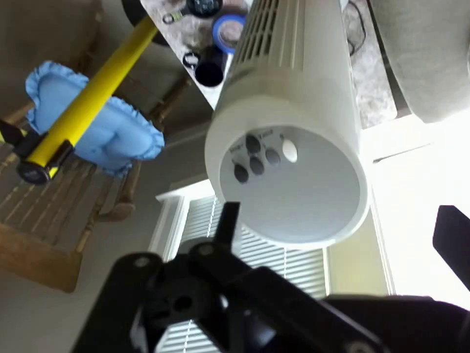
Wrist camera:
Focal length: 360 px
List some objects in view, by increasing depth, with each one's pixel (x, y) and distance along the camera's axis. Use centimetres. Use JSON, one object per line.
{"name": "white tower fan", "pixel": [282, 143], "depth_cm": 30.5}
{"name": "yellow stanchion post", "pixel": [66, 131], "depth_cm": 81.6}
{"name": "blue tape roll", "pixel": [218, 40], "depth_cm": 96.9}
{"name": "black cup", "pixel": [209, 71], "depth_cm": 98.3}
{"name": "white window blind", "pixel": [305, 269], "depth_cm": 105.1}
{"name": "light blue cushion", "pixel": [119, 135], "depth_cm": 138.6}

